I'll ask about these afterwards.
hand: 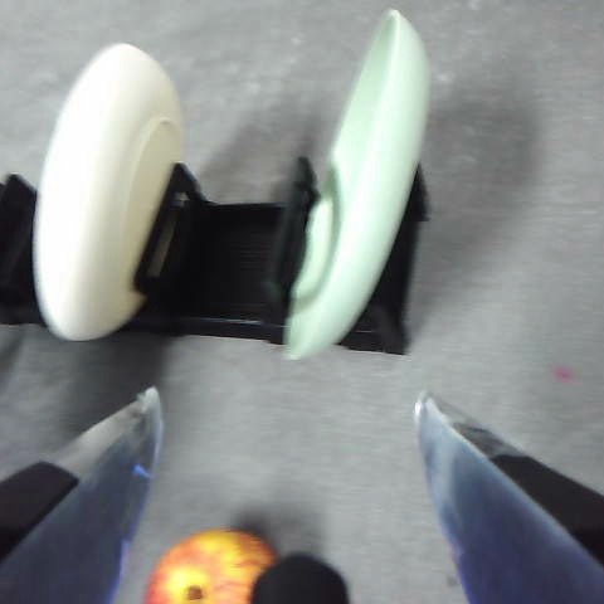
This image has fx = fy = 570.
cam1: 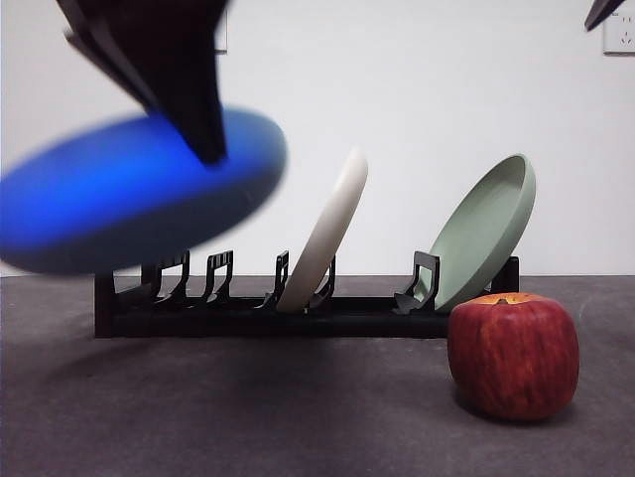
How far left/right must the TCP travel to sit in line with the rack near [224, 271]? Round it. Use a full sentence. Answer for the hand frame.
Laterally, the rack near [224, 271] lies away from the gripper tips by 5 centimetres to the left.
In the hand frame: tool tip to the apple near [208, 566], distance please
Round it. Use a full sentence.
The distance separating the apple near [208, 566] from the fingertips is 20 centimetres.
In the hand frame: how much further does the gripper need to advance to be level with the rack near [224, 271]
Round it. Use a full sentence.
Along the tool axis, the rack near [224, 271] sits beyond the tool tip by 32 centimetres.
